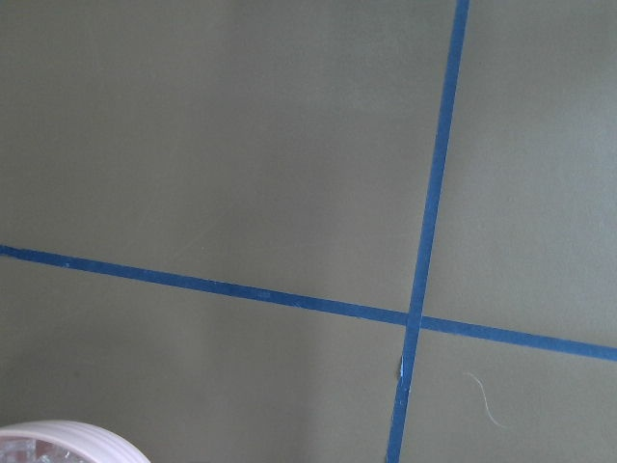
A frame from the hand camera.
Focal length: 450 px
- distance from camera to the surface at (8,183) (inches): 14.9
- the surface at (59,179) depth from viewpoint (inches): 14.8
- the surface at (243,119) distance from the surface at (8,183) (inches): 8.2
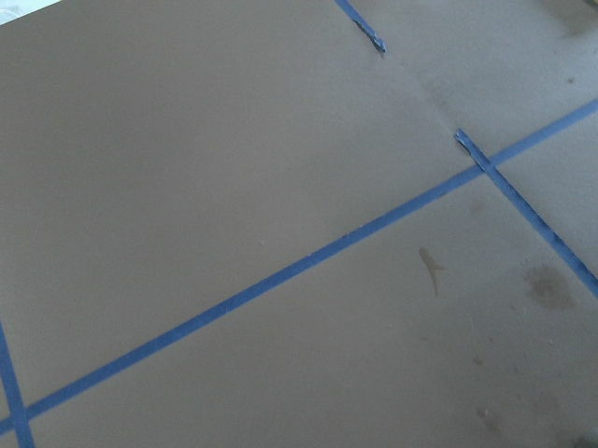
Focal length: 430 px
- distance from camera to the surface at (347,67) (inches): 16.3
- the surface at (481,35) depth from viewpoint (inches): 16.6
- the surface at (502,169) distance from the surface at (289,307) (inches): 8.3
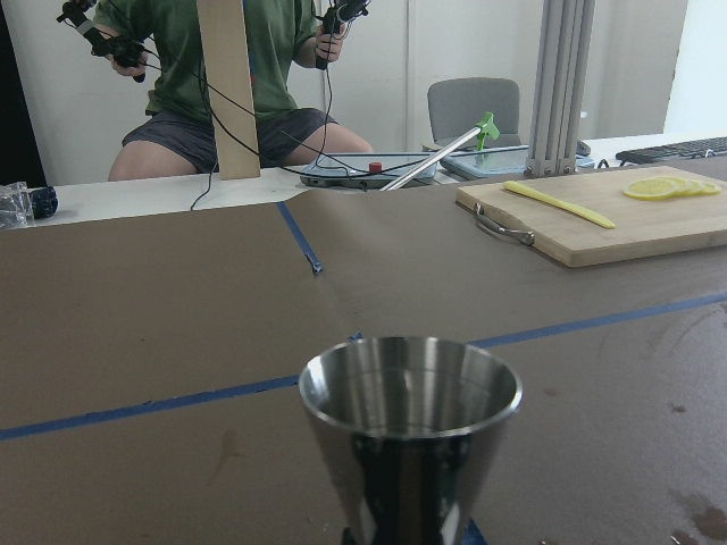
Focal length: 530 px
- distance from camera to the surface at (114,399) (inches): 12.4
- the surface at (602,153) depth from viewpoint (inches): 56.0
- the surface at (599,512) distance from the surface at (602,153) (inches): 54.3
